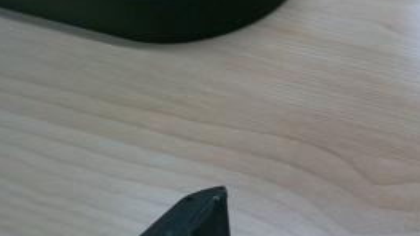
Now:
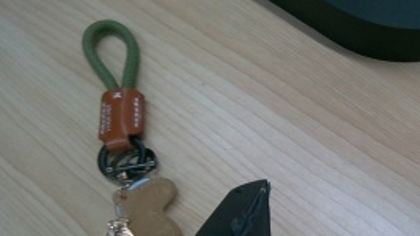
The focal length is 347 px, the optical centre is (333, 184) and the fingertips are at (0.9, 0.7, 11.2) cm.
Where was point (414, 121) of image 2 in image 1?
[229, 89]
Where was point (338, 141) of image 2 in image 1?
[139, 132]
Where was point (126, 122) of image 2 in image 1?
out of view
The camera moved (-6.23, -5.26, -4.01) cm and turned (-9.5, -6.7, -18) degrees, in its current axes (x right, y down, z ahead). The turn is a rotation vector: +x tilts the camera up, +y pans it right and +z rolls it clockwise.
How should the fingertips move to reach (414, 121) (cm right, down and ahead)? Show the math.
Same point in image 1: (229, 89)
Lens distortion: small
Corrected for the turn = (229, 89) rotated by (9.5, 6.7, 18) degrees = (311, 4)
Disparity in y = 4 - 121 = -117 px
Pixels from centre = 4 - 184 = -180 px
Depth = (focal length * move down - pixels from centre * move ahead) / disparity = (347 * (-5.26) - (-180) * (-4.01)) / (-117) = (-1825.22 - 721.8) / (-117) = -2547.02 / (-117) = 21.8 cm
Right of the camera = (x - centre x) * depth / focal length = (414 - 333) * 21.8 / 347 = 5.1 cm
Down from the camera = (y - centre y) * depth / focal length = (121 - 184) * 21.8 / 347 = -4.0 cm
Offset = (right, down, depth) - fingertips = (5.1, -4.0, 21.8) - (0.9, 0.7, 11.2) = (4.2, -4.7, 10.6) cm
Would closing now pinch that exact spot? no
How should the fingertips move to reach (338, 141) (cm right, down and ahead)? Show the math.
Same point in image 1: (139, 132)
Lens distortion: small
Corrected for the turn = (139, 132) rotated by (9.5, 6.7, 18) degrees = (214, 24)
Disparity in x = 214 - 338 = -124 px
Pixels from centre = 214 - 333 = -119 px
Depth = (focal length * move right - pixels from centre * move ahead) / disparity = (347 * (-6.23) - (-119) * (-4.01)) / (-124) = (-2161.81 - 477.19) / (-124) = -2639 / (-124) = 21.3 cm
Right of the camera = (x - centre x) * depth / focal length = (338 - 333) * 21.3 / 347 = 0.3 cm
Down from the camera = (y - centre y) * depth / focal length = (141 - 184) * 21.3 / 347 = -2.6 cm
Offset = (right, down, depth) - fingertips = (0.3, -2.6, 21.3) - (0.9, 0.7, 11.2) = (-0.6, -3.3, 10.1) cm
Would closing now pinch that exact spot? no
